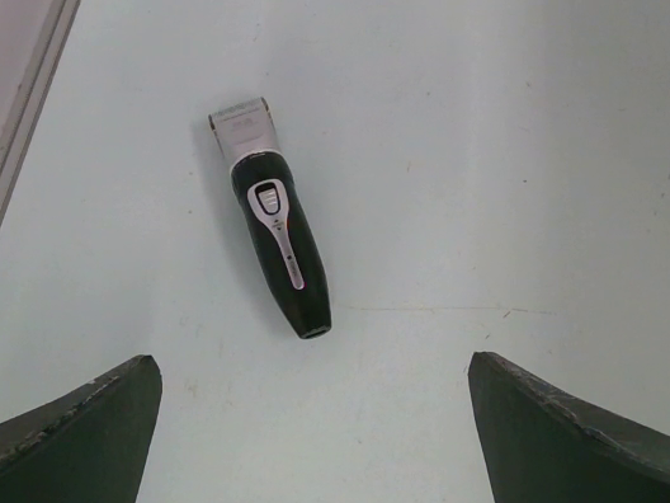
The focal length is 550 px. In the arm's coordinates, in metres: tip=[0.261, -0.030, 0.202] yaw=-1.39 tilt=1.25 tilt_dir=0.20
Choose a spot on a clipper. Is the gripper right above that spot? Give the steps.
Clipper: at (241, 125)
Spot straight below the gripper: (342, 451)
Error right in the image ≈ -0.064 m
Error up in the image ≈ 0.219 m
Image right, in the arm's axes = (cos(yaw), sin(yaw)) = (cos(-1.39), sin(-1.39)) = (0.180, -0.984)
Image up, in the arm's axes = (-sin(yaw), cos(yaw)) = (0.984, 0.180)
Move = error right * image right + error up * image up = -0.064 * (0.180, -0.984) + 0.219 * (0.984, 0.180) = (0.204, 0.102) m
Goal = tip + move = (0.261, -0.030) + (0.204, 0.102) = (0.465, 0.072) m
Length of the move = sqrt(0.204^2 + 0.102^2) = 0.228 m
Lined up (within 0.02 m)? 0.228 >= 0.02, so no
